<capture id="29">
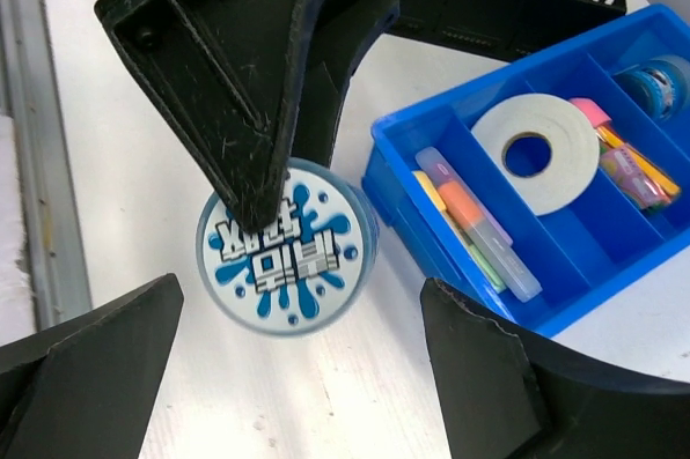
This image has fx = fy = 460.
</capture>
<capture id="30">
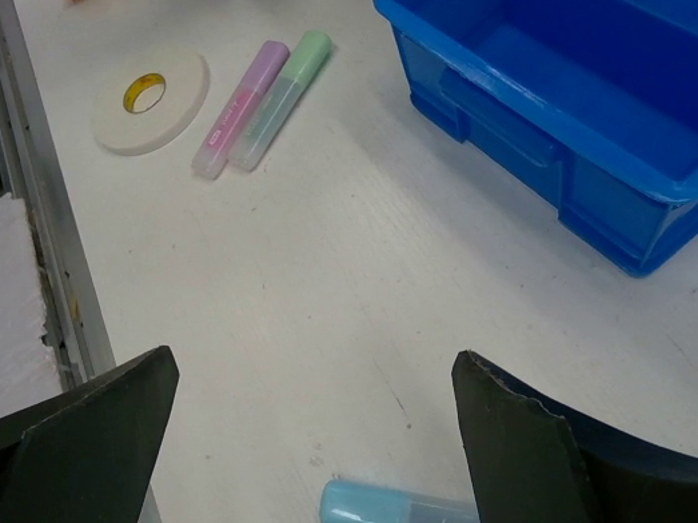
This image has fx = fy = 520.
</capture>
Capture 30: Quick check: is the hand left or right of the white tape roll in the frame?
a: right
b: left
a
